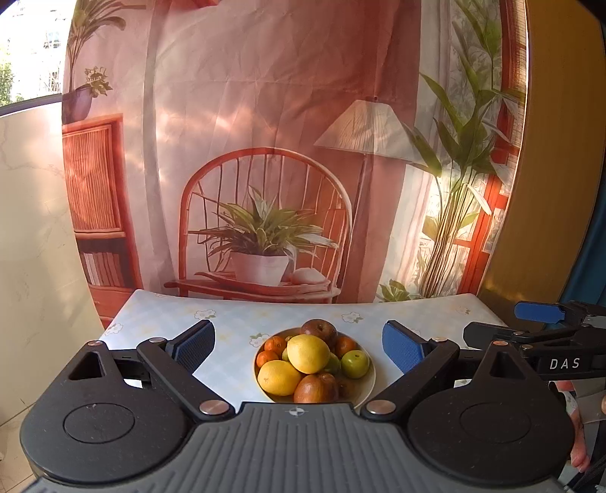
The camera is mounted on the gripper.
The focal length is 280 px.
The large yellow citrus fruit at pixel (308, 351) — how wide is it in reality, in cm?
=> approx. 5.8 centimeters
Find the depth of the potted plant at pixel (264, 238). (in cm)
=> approx. 64.1 centimeters
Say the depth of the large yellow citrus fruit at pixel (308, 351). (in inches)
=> approx. 14.3 inches
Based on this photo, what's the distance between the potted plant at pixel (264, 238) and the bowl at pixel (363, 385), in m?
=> approx. 0.385 meters
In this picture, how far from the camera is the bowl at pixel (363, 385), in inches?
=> approx. 15.6 inches
